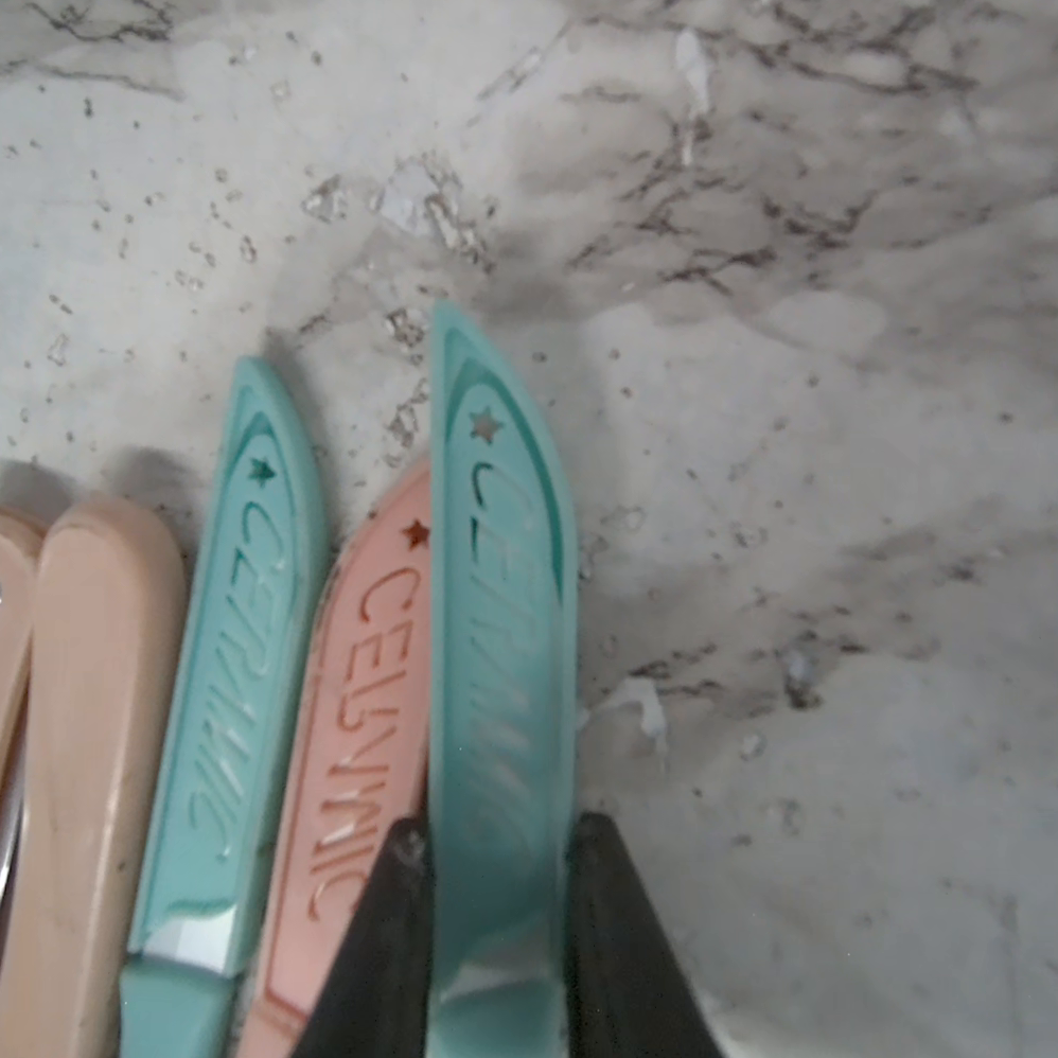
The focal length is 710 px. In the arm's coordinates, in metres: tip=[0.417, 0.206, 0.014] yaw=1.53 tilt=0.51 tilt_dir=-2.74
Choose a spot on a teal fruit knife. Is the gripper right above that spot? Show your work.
Teal fruit knife: at (499, 648)
Spot straight below the gripper: (486, 861)
Error right in the image ≈ 0.003 m
Error up in the image ≈ 0.028 m
Image right, in the arm's axes = (cos(yaw), sin(yaw)) = (cos(1.53), sin(1.53)) = (0.041, 0.999)
Image up, in the arm's axes = (-sin(yaw), cos(yaw)) = (-0.999, 0.041)
Move = error right * image right + error up * image up = 0.003 * (0.041, 0.999) + 0.028 * (-0.999, 0.041) = (-0.028, 0.004) m
Goal = tip + move = (0.417, 0.206) + (-0.028, 0.004) = (0.389, 0.210) m
Distance to move = sqrt((-0.028)^2 + 0.004^2) = 0.028 m
Lined up (within 0.02 m)? 0.028 >= 0.02, so no
